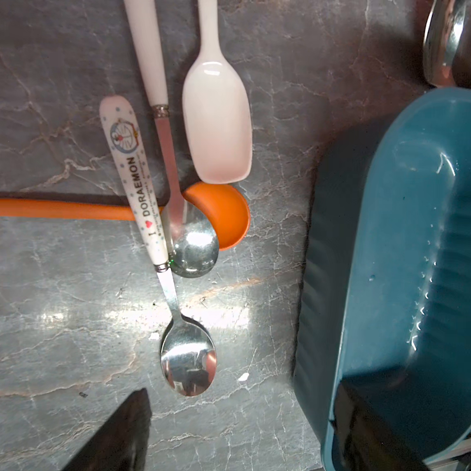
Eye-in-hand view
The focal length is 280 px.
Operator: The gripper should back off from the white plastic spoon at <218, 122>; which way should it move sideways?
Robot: right
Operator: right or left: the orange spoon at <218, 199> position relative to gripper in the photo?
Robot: left
